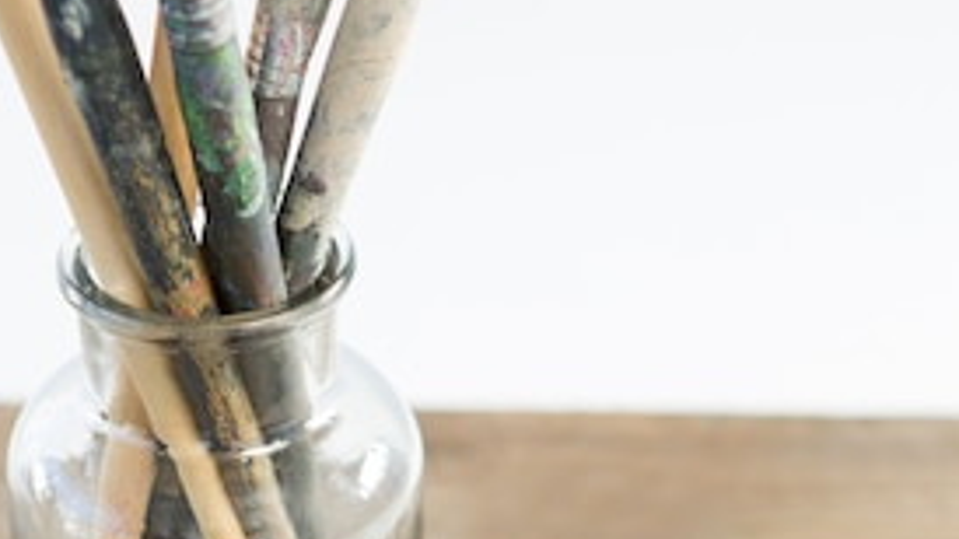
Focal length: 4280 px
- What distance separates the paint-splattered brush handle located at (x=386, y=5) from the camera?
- 69.6 cm
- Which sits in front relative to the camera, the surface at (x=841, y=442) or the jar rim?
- the jar rim
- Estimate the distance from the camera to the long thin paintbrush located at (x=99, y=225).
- 71.3 cm
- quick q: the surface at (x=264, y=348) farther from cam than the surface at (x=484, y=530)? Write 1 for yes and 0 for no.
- 0
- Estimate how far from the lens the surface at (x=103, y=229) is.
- 71.3 cm
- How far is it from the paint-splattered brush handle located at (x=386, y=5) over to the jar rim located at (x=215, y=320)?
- 6.2 cm
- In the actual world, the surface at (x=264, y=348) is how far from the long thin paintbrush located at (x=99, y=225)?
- 3.7 cm
